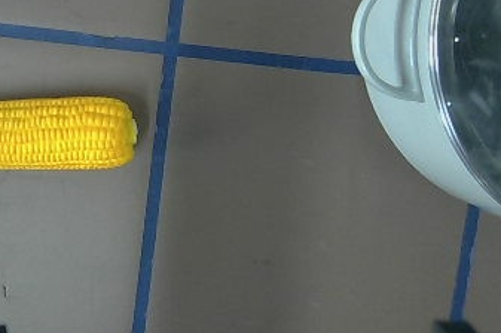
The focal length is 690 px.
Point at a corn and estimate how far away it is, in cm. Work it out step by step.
Position in the image: (72, 133)
Opposite edges: (2, 101), (2, 168)
Apparent size = 168 − 101 = 67 px
Real size ≈ 4.5 cm
Depth = focal length × real size / apparent size = 690 × 4.5 / 67 = 46.3 cm
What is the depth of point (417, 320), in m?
0.521
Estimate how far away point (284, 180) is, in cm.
50.9
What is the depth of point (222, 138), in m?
0.505
